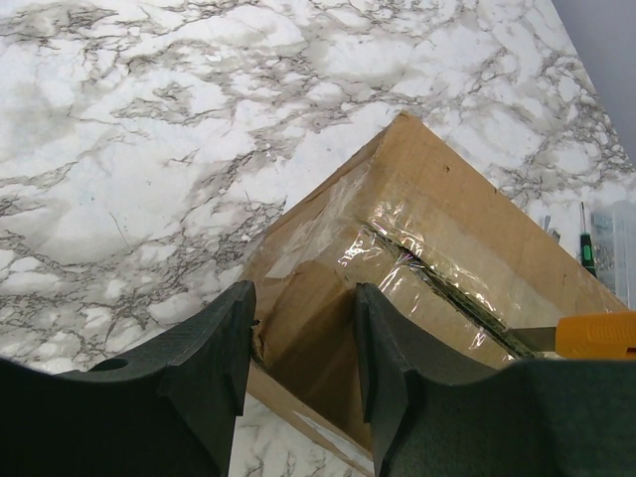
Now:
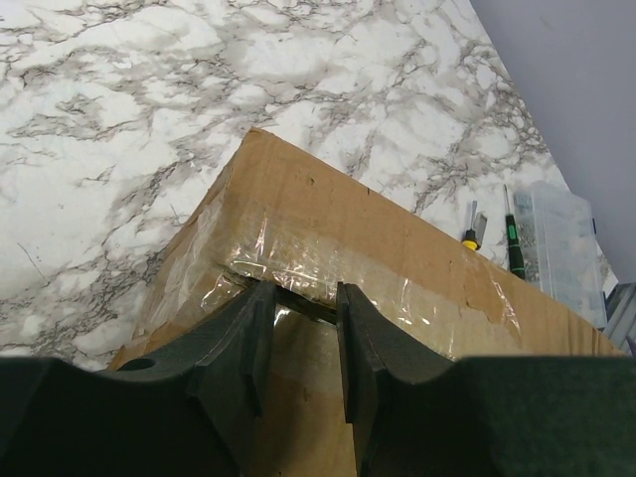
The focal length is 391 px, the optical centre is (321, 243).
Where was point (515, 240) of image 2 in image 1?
[590, 262]
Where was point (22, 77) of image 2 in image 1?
[128, 64]
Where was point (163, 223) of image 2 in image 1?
[237, 207]
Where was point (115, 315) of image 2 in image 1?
[186, 289]
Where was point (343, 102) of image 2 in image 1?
[417, 106]
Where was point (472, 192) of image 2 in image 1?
[545, 206]
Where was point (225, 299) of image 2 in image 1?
moved
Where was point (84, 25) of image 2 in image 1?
[184, 20]
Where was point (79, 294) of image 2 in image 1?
[157, 265]
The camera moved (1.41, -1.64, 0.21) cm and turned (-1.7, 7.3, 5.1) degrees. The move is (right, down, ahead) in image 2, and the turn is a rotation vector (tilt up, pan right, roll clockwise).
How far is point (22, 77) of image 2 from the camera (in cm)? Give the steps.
In image 1: (128, 64)
Lens distortion: small
Without the rotation = (128, 64) rotated by (1.7, -7.3, -5.1) degrees = (40, 57)
Parallax in y = 57 - 77 = -20 px
Pixels from centre = 57 - 243 = -186 px
Depth = (focal length * move down - pixels from centre * move ahead) / parallax = (391 * (-1.64) - (-186) * 0.21) / (-20) = (-641.24 - (-39.06)) / (-20) = -602.18 / (-20) = 30.1 cm
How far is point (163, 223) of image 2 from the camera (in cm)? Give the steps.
In image 1: (237, 207)
Lens distortion: small
Without the rotation = (237, 207) rotated by (1.7, -7.3, -5.1) degrees = (179, 204)
Parallax in y = 204 - 223 = -19 px
Pixels from centre = 204 - 243 = -39 px
Depth = (focal length * move down - pixels from centre * move ahead) / parallax = (391 * (-1.64) - (-39) * 0.21) / (-19) = (-641.24 - (-8.19)) / (-19) = -633.05 / (-19) = 33.3 cm
